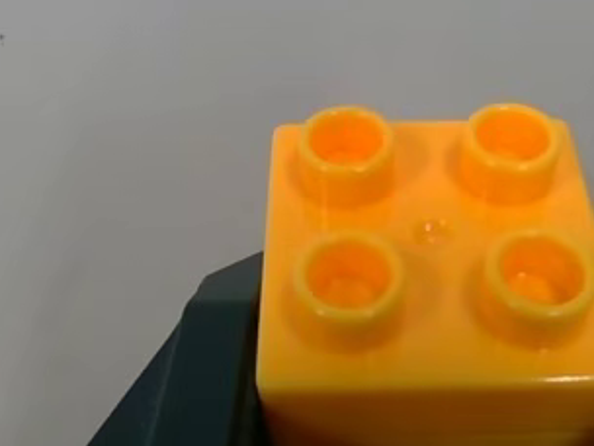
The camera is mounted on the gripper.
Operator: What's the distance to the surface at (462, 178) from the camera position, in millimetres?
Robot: 78
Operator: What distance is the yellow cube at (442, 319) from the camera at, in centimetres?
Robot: 6.7
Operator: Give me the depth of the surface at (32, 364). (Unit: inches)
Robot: 4.4
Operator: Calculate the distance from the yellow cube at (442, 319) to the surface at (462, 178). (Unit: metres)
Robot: 0.017
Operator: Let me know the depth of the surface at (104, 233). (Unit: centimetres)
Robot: 12.6
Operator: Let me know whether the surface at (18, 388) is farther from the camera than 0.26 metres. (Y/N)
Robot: N.
